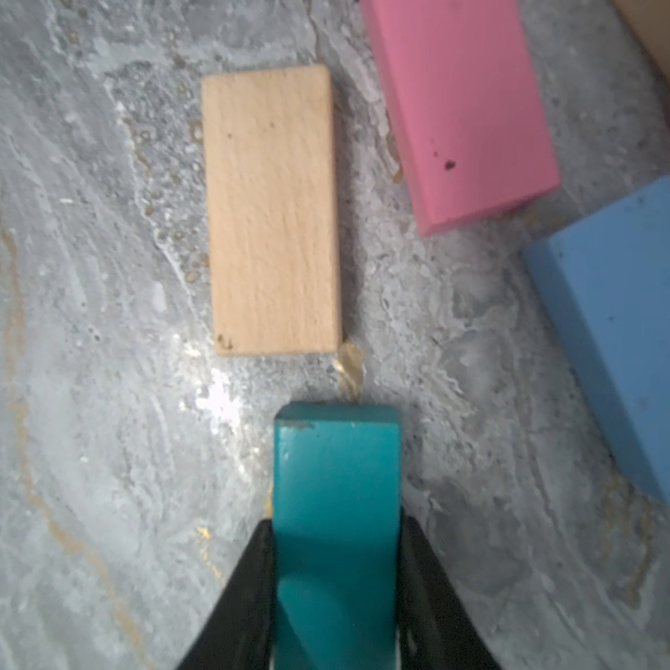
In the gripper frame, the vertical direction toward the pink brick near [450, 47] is up.
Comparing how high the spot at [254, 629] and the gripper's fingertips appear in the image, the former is lower.
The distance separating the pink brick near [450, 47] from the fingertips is 11 centimeters.
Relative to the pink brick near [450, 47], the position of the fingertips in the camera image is lower.
